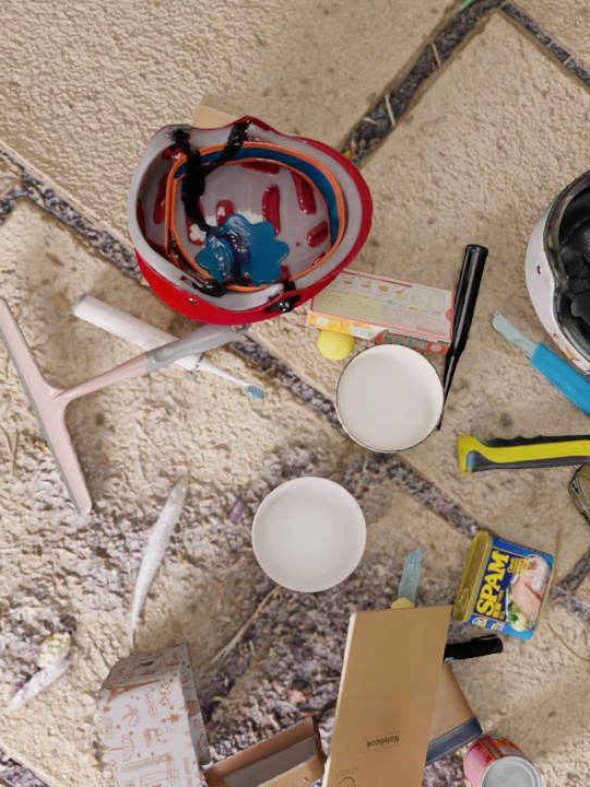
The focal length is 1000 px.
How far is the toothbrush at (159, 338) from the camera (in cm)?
107.5
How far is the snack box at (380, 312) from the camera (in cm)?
109.0
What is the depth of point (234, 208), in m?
0.952
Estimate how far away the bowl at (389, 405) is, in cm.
108.3
